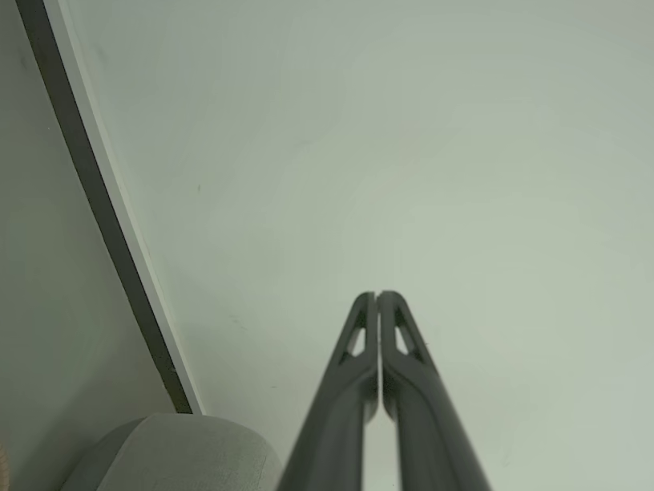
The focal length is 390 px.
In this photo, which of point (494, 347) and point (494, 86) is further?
point (494, 347)

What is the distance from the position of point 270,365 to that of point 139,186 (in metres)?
0.44

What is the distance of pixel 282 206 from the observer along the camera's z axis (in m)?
0.68

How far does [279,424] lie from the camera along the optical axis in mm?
962

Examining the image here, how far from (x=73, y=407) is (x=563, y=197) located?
88.1 centimetres

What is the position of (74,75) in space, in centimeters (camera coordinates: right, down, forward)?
(-36.3, -24.4, 61.0)

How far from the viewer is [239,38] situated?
0.57 meters

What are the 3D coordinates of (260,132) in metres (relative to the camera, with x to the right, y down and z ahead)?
(-0.099, -0.172, 0.625)

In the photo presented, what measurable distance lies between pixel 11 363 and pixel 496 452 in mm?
1014

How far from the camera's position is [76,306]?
0.68 m

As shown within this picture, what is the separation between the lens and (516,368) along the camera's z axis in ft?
2.59

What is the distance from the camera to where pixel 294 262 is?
2.393ft

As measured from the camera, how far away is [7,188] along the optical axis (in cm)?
56.6

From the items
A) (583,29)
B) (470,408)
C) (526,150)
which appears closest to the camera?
(583,29)

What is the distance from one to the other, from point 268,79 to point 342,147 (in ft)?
0.46

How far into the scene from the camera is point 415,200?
0.65 meters

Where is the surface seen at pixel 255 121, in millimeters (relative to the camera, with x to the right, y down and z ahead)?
(-105, -186, 617)

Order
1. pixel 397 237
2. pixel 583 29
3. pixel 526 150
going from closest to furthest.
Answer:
pixel 583 29 < pixel 526 150 < pixel 397 237

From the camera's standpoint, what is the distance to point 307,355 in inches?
33.03

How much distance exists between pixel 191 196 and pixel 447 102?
1.435ft

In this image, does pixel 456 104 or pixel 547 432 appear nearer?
pixel 456 104

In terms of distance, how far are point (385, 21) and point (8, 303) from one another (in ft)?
2.09

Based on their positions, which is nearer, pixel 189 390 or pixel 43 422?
pixel 43 422
